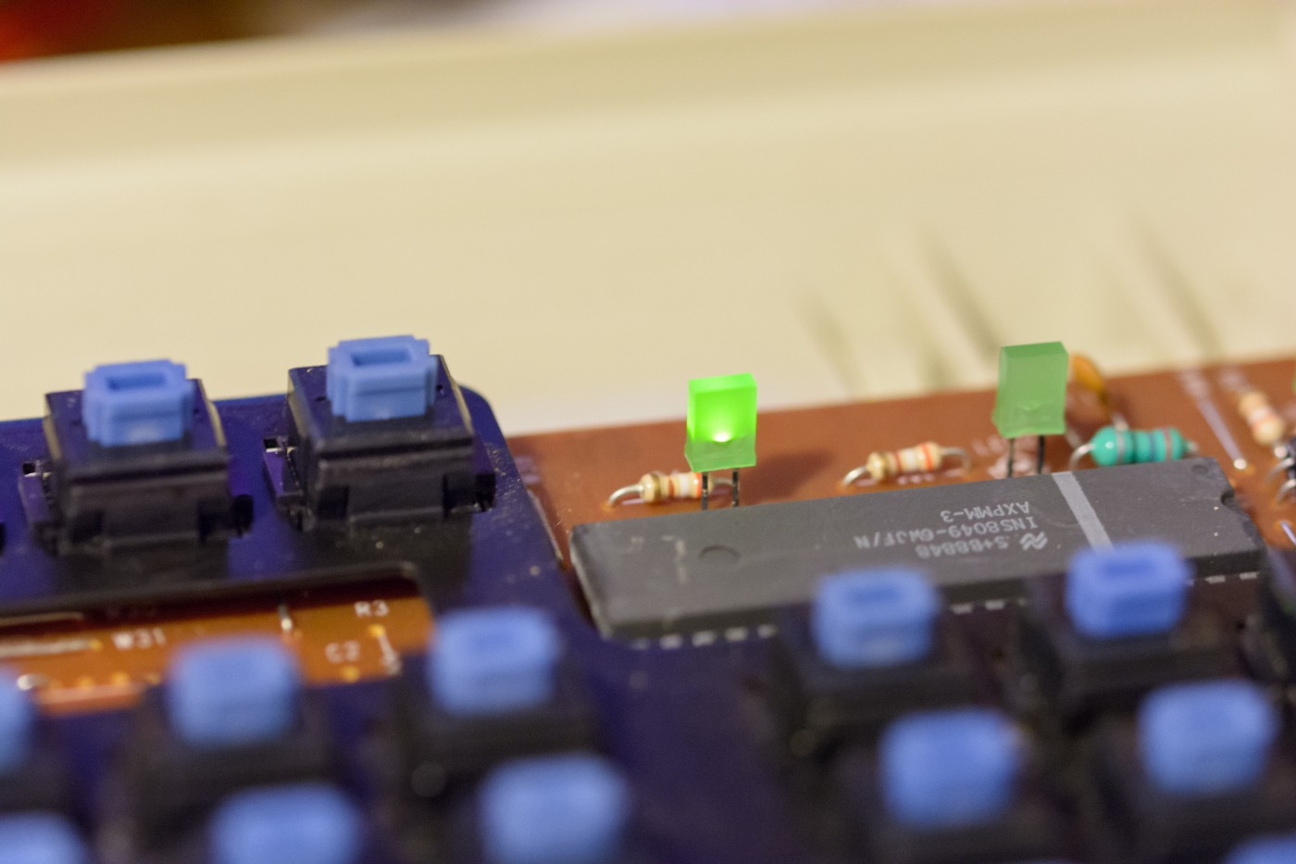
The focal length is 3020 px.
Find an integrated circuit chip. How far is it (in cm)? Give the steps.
Location: (898, 531)
Opposite edges: (582, 578), (1235, 505)
Size in the image = √((1235 - 582)² + (578 - 505)²) = 657 px
Physical size ≈ 4.9 cm
Depth = focal length × physical size / size in the image = 3020 × 4.9 / 657 = 22.5 cm
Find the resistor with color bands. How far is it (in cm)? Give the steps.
Location: (906, 462)
Opposite edges: (841, 479), (965, 450)
Size in the image = √((965 - 841)² + (479 - 450)²) = 127 px
Physical size ≈ 1.0 cm
Depth = focal length × physical size / size in the image = 3020 × 1.0 / 127 = 23.8 cm
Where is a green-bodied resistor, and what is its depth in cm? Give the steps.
Location: (1133, 446)
Opposite edges: (1071, 455), (1196, 445)
Size in the image = √((1196 - 1071)² + (455 - 445)²) = 125 px
Physical size ≈ 1.0 cm
Depth = focal length × physical size / size in the image = 3020 × 1.0 / 125 = 24.2 cm
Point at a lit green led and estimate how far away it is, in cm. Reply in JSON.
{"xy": [721, 423], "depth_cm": 23.5}
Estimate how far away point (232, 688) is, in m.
0.193
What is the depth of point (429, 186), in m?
0.298
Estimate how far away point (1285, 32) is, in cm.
31.3
